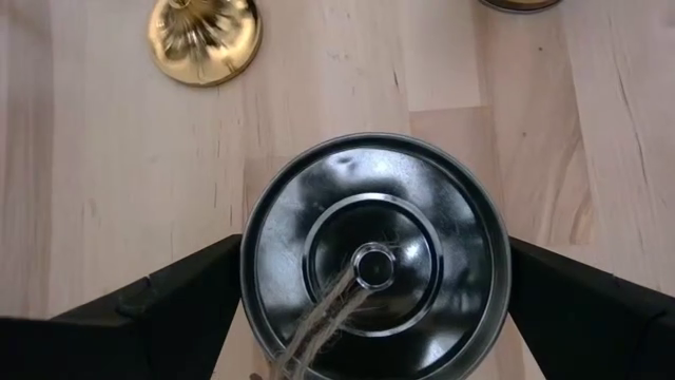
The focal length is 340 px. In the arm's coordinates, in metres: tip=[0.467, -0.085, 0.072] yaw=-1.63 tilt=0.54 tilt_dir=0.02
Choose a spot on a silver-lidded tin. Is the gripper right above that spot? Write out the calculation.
Silver-lidded tin: at (374, 263)
Going straight down, the gripper lands at: (371, 253)
Error right in the image: about -0.001 m
Error up in the image: about -0.003 m
Image right, in the arm's axes = (cos(yaw), sin(yaw)) = (cos(-1.63), sin(-1.63)) = (-0.059, -0.998)
Image up, in the arm's axes = (-sin(yaw), cos(yaw)) = (0.998, -0.059)
Move = error right * image right + error up * image up = -0.001 * (-0.059, -0.998) + (-0.003) * (0.998, -0.059) = (-0.003, 0.001) m
Target = tip + move = (0.467, -0.085) + (-0.003, 0.001) = (0.464, -0.084) m
Distance to move = sqrt((-0.003)^2 + 0.001^2) = 0.003 m
Lined up (within 0.02 m)? 0.003 < 0.02, so yes
